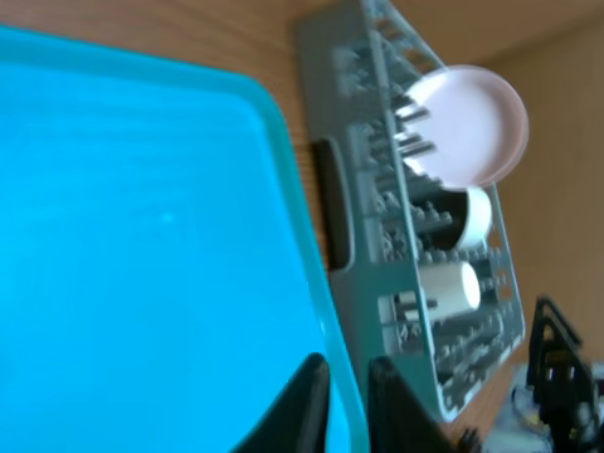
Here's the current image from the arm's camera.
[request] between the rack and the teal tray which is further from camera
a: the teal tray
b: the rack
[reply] b
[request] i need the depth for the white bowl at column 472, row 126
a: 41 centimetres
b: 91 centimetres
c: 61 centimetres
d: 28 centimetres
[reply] c
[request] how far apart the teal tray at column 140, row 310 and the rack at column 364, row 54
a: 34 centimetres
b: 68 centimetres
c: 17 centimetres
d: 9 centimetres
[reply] a
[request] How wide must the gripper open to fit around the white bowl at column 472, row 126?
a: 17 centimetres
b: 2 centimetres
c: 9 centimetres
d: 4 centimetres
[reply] a
